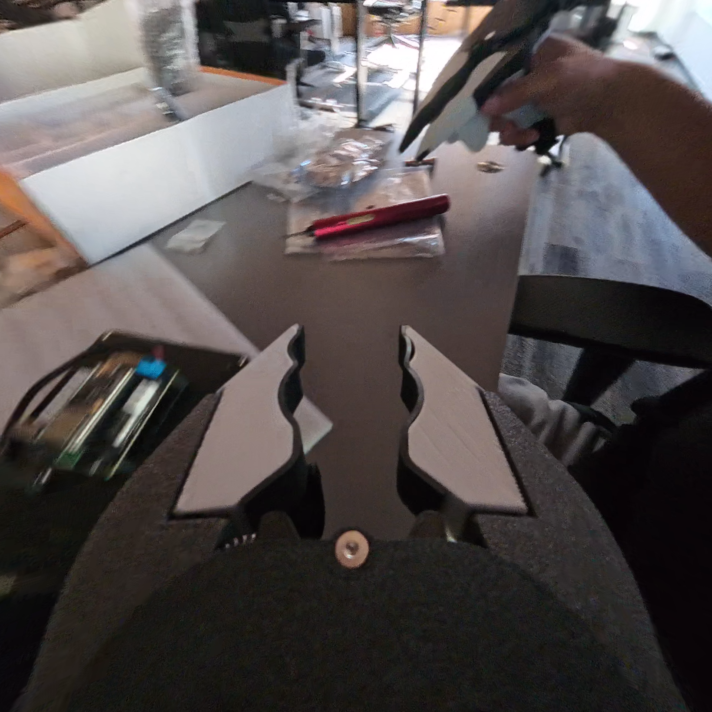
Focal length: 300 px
### Compute the depth of the spot at pixel (205, 386) in camera coordinates.
Roughly 21.5 centimeters.

### Guess how far the spot at pixel (338, 171) is from the lens.
Roughly 37.7 centimeters.

### dist the spot at pixel (338, 171) to the circuit board seen at (104, 408)?
Roughly 35.6 centimeters.

### Camera-to-circuit board seen at (104, 408) range?
Roughly 17.4 centimeters.

### Straight-line distance, the spot at pixel (301, 537) to the spot at pixel (185, 529)?
Roughly 13.2 centimeters.

### What is the distance between the camera and the spot at pixel (185, 529)?
Roughly 5.8 centimeters.

